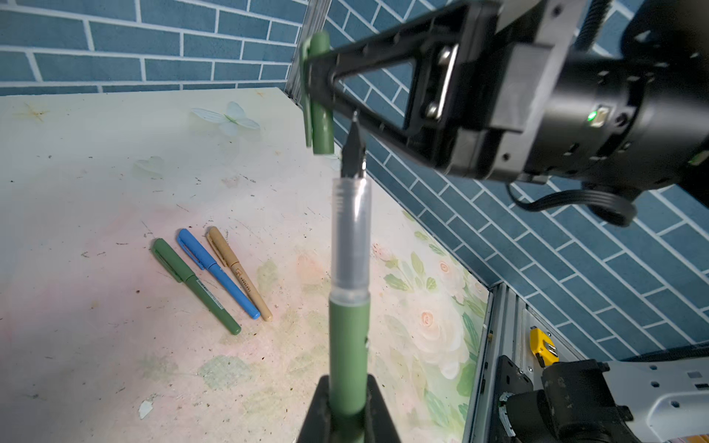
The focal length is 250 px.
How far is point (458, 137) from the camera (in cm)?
10.4
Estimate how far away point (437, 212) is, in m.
0.62
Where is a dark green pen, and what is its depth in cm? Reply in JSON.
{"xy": [180, 271], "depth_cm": 27.6}
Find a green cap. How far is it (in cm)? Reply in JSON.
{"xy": [166, 254], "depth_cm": 27.8}
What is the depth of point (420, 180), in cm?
60.5
